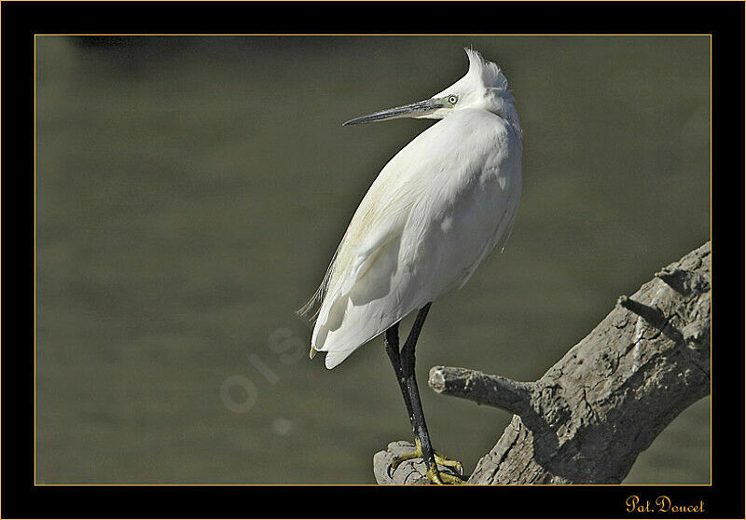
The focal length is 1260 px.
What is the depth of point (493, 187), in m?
1.240
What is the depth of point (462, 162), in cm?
123.3
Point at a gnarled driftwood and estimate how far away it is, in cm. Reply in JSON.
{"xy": [592, 390], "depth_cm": 109.7}
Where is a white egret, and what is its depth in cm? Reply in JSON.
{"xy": [422, 227], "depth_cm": 122.6}
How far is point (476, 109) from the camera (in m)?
1.280
